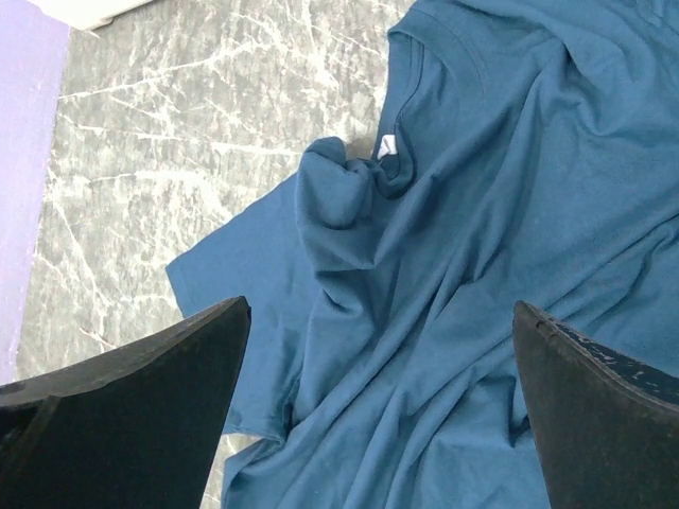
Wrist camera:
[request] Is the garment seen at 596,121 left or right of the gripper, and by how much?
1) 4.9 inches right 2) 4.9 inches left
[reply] 1)
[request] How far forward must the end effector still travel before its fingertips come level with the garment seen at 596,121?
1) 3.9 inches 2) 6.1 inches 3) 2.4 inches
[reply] 2)
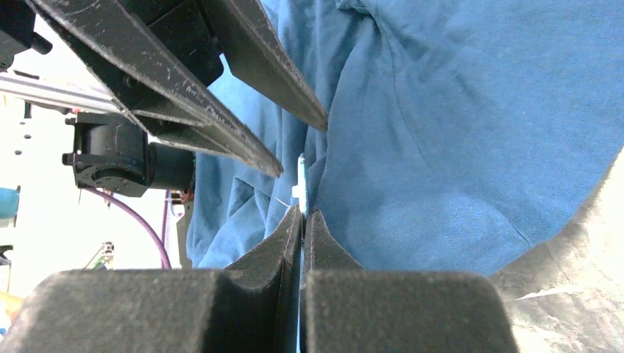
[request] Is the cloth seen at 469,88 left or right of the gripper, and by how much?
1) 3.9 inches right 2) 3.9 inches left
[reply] 1)
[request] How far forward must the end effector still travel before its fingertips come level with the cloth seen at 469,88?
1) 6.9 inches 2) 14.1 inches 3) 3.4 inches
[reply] 3)
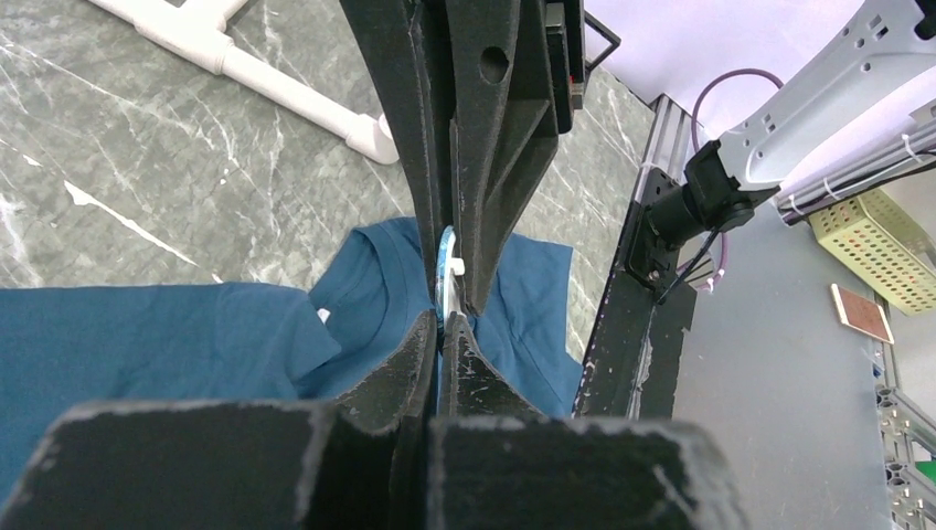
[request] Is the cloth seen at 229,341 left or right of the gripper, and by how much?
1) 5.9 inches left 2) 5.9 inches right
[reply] 1)
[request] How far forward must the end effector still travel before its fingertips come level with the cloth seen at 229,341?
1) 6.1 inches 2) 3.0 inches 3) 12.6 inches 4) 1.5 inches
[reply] 2)
